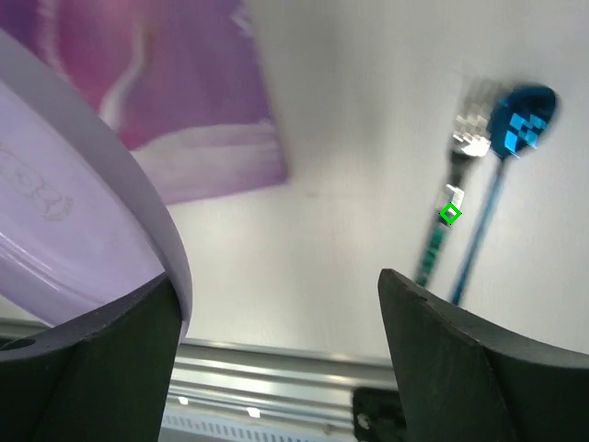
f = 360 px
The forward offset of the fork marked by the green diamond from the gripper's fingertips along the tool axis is 114 mm.
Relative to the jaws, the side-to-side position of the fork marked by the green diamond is 131 mm to the right.
